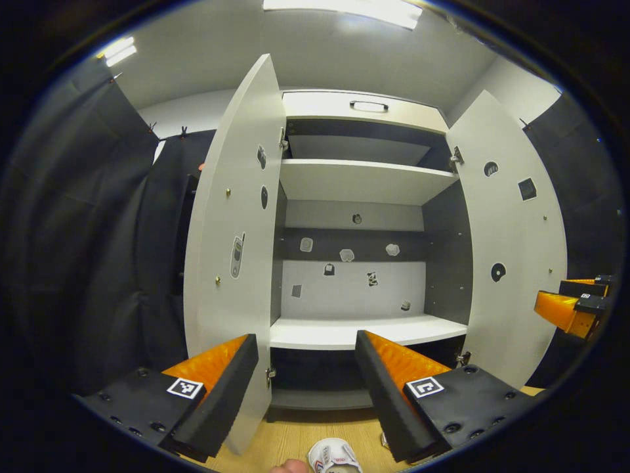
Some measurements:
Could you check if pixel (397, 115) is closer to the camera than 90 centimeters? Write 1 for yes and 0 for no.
1
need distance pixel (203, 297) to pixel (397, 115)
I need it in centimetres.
67.1
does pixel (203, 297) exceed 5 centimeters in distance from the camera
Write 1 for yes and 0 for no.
1
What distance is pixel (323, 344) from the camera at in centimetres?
37.5
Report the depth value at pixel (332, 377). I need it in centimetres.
55.0
